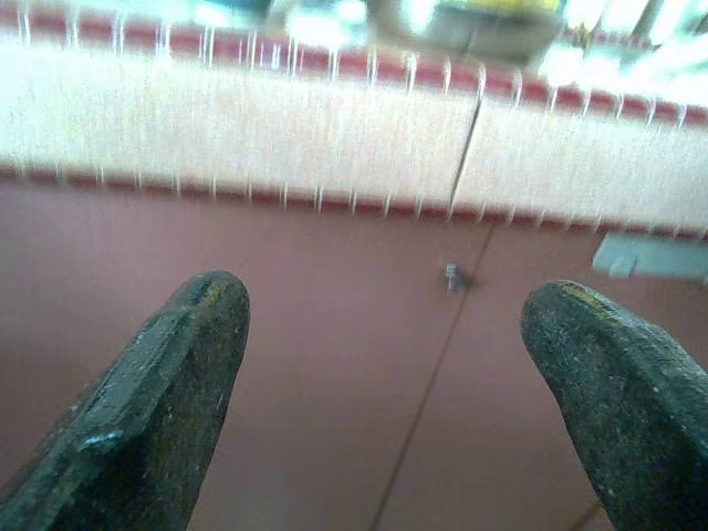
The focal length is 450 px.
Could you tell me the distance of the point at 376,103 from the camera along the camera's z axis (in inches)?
9.28

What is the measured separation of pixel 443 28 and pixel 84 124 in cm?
20.5

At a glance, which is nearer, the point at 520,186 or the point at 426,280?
the point at 520,186

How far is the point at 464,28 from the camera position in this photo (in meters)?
0.257

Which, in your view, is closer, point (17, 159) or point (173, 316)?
point (173, 316)

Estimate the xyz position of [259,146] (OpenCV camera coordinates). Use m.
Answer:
(-0.054, -0.065, 0.245)

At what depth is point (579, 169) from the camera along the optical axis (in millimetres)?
272

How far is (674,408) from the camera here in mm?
60

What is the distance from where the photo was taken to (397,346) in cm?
42.6

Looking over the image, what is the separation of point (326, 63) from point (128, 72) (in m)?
0.097

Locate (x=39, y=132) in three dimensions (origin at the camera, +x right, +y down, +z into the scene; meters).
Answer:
(-0.166, -0.068, 0.230)

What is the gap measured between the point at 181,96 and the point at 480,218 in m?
0.195

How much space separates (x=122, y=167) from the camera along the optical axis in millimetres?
245

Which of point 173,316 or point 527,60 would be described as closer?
point 173,316

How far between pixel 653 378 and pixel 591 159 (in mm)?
240

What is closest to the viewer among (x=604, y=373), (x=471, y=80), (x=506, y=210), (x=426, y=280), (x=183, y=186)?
(x=604, y=373)

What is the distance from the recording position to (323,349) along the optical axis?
41.4cm

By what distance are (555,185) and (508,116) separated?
0.197 feet

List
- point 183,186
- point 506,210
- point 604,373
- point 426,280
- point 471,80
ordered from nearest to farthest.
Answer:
point 604,373 → point 471,80 → point 183,186 → point 506,210 → point 426,280

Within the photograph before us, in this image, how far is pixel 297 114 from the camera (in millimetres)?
235

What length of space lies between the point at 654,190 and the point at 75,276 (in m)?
0.418

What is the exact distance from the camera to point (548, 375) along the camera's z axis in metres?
0.092

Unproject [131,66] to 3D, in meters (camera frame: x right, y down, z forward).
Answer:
(-0.110, -0.096, 0.214)
